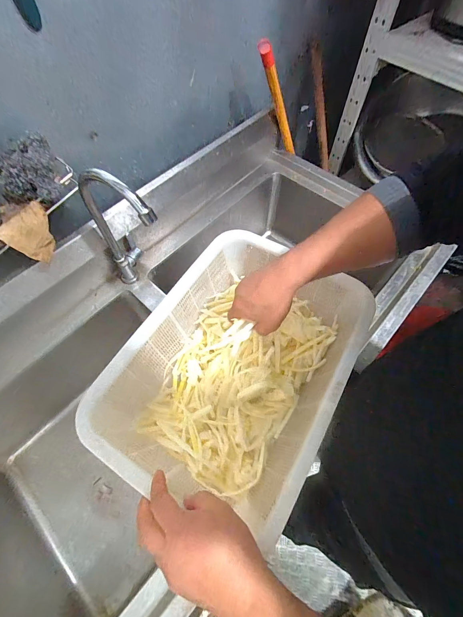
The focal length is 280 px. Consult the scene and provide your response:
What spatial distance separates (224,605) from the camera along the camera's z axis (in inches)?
10.06

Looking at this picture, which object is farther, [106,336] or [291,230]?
[291,230]

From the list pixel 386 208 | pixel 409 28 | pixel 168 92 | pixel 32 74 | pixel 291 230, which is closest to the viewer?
pixel 386 208

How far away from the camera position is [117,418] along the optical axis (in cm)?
46.3

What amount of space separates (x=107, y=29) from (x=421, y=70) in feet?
2.323

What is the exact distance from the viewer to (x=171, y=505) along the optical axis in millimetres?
302

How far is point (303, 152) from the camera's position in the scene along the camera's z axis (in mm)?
1076

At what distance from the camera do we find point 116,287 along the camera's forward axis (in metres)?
0.645

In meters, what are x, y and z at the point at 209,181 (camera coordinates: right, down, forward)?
(-0.056, -0.323, 0.719)

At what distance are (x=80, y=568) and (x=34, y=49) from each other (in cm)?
97.6

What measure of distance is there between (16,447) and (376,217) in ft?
2.958

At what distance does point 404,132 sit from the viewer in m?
0.985

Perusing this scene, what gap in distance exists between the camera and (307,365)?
1.653 ft

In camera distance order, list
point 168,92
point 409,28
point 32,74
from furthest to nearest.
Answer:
point 409,28, point 168,92, point 32,74

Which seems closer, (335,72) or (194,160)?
(194,160)

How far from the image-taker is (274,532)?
0.327 m

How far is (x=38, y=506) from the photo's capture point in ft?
2.148

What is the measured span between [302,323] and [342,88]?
805 millimetres

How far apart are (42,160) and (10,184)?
0.231 ft

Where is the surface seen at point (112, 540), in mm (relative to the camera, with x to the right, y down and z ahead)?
(-274, 536, 653)

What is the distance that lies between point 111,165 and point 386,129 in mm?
919

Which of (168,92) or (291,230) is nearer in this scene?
(168,92)

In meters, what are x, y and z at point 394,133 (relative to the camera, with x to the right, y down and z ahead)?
(0.564, -0.607, 0.982)
